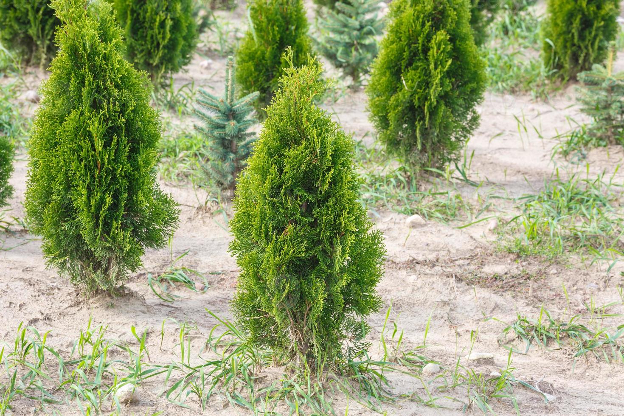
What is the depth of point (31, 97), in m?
14.711
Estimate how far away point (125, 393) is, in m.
6.422
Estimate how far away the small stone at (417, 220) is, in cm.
1104.7
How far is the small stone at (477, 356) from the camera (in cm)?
765.6
